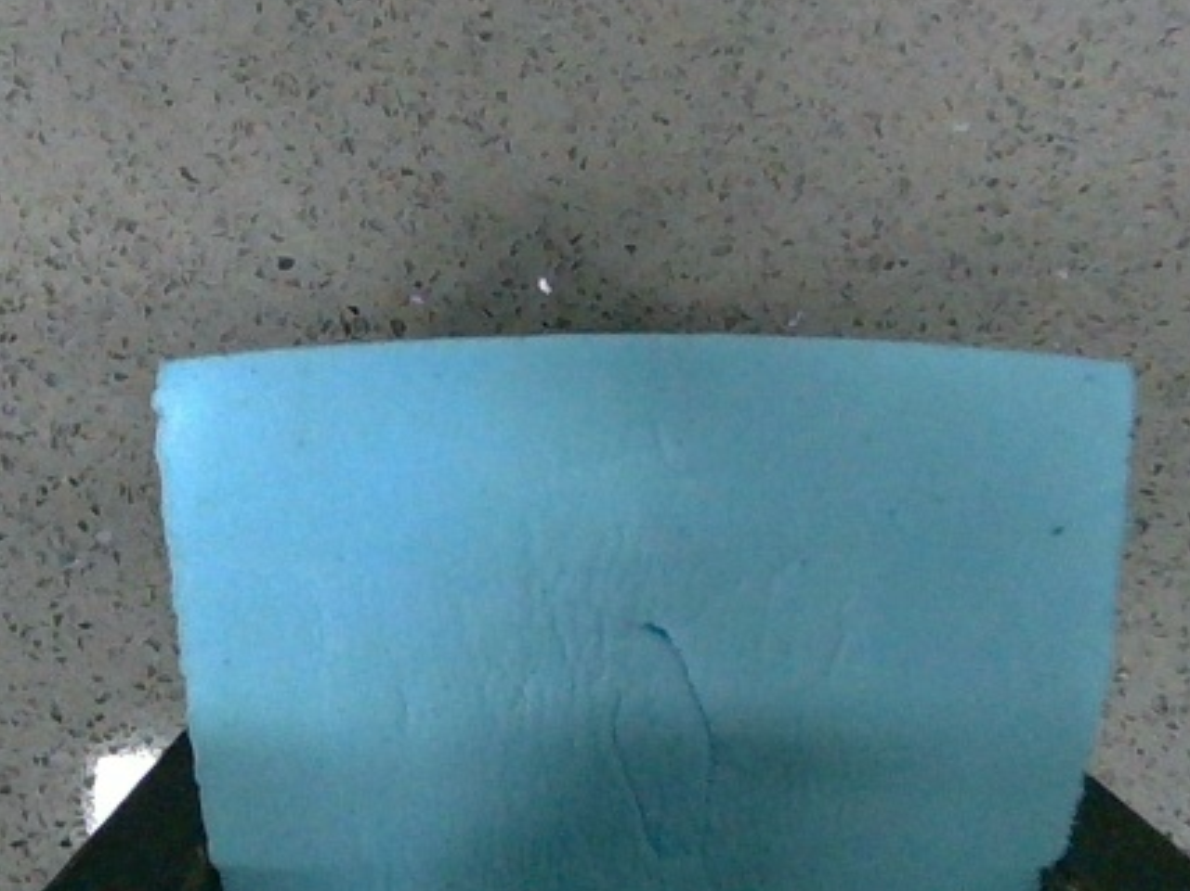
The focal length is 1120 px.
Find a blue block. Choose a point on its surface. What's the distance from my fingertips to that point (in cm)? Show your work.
Where the fingertips would meet: pixel (580, 684), depth ≈ 10.2 cm
Blue block: pixel (647, 683), depth ≈ 6.8 cm
Forward = object depth - fingertip depth = 6.8 - 10.2 = -3.4 cm
Right of the fingertips ≈ 0.1 cm
Down from the fingertips ≈ -0.7 cm
Distance = √(forward² + right² + down²) = √((-3.4)² + 0.1² + (-0.7)²) = 3.5 cm
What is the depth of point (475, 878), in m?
0.07
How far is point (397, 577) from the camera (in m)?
0.07
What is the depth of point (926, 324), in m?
0.21
